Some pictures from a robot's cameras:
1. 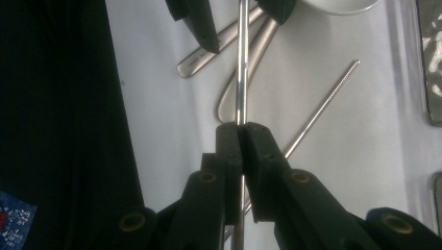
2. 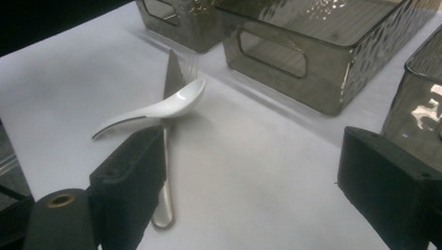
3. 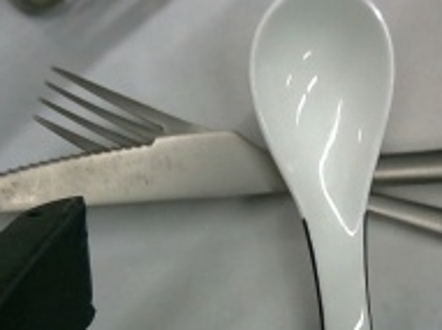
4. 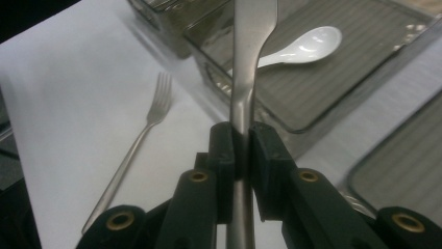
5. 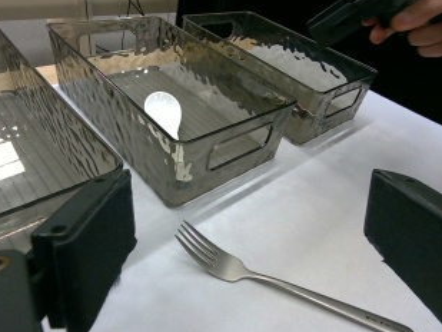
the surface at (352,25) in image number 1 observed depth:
18.1 cm
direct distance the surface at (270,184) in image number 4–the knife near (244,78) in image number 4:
3.9 cm
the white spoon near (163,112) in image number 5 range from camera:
36.1 cm
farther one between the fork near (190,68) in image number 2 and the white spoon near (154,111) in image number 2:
The fork
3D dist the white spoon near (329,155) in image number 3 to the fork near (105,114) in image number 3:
7.1 cm
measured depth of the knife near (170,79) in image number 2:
30.1 cm
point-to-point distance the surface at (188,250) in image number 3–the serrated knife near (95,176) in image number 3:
3.8 cm
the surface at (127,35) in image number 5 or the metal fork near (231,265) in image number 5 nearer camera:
The metal fork near (231,265) in image number 5
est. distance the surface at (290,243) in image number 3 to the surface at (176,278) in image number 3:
3.9 cm
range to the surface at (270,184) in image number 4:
7.1 cm
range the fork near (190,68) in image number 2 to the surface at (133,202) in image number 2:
28.1 cm
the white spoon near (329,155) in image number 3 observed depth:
15.0 cm
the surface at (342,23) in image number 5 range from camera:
27.4 cm
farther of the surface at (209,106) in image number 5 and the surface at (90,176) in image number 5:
The surface at (209,106) in image number 5
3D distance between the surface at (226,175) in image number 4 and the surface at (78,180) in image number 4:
25.0 cm
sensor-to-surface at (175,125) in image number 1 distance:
16.9 cm
